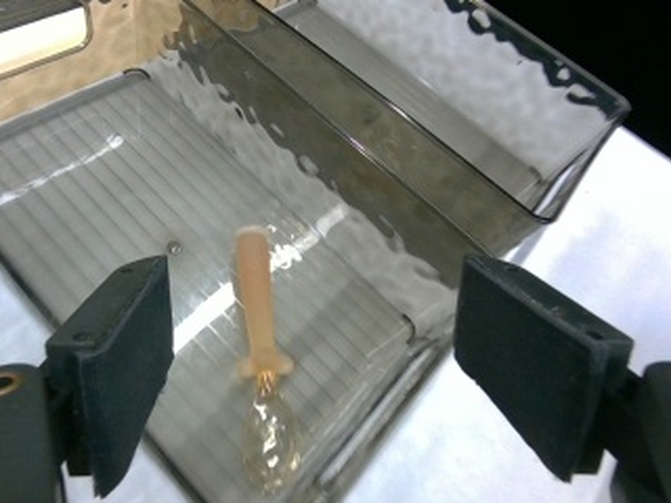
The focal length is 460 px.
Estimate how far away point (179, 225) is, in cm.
26.0
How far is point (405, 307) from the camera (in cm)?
26.1
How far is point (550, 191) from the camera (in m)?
0.286
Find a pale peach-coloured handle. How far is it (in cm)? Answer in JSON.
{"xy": [265, 361], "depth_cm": 22.5}
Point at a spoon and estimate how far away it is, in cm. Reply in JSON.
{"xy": [271, 455], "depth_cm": 20.9}
